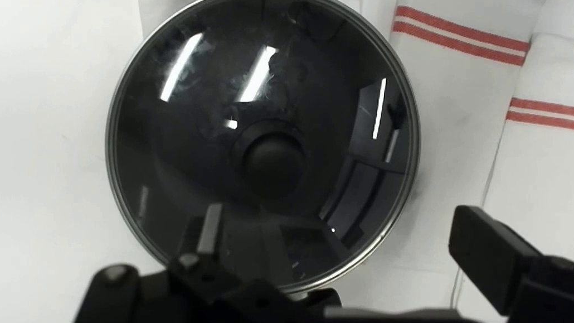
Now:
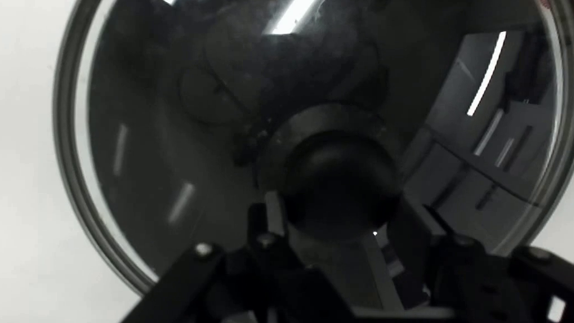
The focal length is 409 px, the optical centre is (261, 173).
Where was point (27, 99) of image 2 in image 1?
[51, 167]
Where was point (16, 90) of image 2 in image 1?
[42, 162]
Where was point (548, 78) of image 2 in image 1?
[403, 97]
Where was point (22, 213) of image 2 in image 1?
[59, 255]
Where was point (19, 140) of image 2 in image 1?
[49, 199]
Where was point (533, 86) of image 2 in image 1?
[396, 103]
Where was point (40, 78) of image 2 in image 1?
[59, 150]
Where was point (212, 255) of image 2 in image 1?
on the gripper
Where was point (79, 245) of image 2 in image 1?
hidden
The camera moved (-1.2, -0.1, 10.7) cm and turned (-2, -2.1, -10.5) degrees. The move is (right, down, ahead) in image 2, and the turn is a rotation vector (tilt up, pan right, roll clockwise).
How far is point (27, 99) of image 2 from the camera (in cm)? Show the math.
In image 1: (51, 167)
Lens distortion: small
Corrected for the turn = (51, 167) rotated by (2, 2.1, 10.5) degrees = (75, 117)
Shift in x = 75 − 27 = 48 px
Pixels from centre = 75 − 261 = -186 px
Depth = (focal length × move right − pixels from centre × move ahead) / shift = (409 × (-1.2) − (-186) × 10.7) / 48 = (-490.8 − (-1990.2)) / 48 = 1499.4 / 48 = 31.2 cm
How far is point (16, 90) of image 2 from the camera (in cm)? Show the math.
In image 1: (42, 162)
Lens distortion: small
Corrected for the turn = (42, 162) rotated by (2, 2.1, 10.5) degrees = (67, 110)
Shift in x = 67 − 16 = 51 px
Pixels from centre = 67 − 261 = -194 px
Depth = (focal length × move right − pixels from centre × move ahead) / shift = (409 × (-1.2) − (-194) × 10.7) / 51 = (-490.8 − (-2075.8)) / 51 = 1585 / 51 = 31.1 cm
